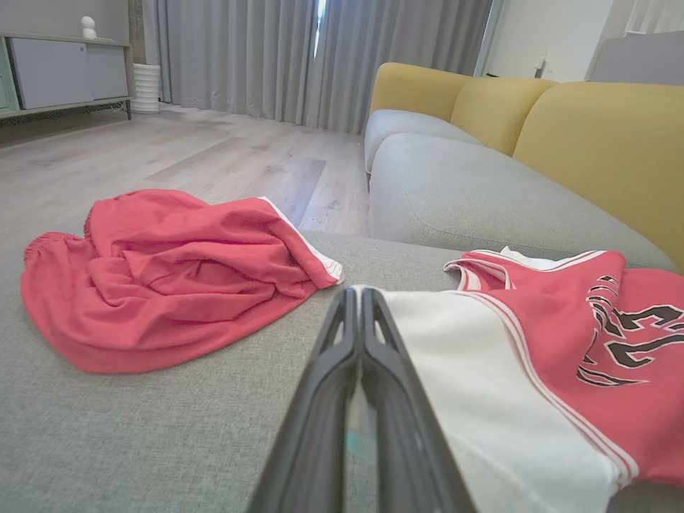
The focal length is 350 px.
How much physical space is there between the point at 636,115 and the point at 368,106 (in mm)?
2812

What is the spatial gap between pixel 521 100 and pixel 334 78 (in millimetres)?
2223

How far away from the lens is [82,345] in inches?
7.64

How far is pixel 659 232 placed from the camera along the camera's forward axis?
73.3cm

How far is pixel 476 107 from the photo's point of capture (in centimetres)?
207.7

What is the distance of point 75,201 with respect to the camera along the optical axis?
4.155 feet

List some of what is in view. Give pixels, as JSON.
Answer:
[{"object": "white sleeve", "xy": [471, 370]}]

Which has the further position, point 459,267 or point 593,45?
point 593,45

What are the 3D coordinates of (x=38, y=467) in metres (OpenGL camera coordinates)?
(-0.137, -0.095, -0.151)

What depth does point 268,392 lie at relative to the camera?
197mm

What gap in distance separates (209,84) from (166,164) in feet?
6.763

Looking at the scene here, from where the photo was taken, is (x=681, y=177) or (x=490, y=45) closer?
(x=681, y=177)

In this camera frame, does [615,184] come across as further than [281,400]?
Yes

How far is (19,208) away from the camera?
116.4 centimetres

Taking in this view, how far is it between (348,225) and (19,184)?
1.245 metres

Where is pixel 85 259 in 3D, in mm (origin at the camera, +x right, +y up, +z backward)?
(-202, -3, -278)

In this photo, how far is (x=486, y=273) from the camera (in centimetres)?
33.7

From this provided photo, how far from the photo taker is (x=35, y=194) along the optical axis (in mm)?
1267
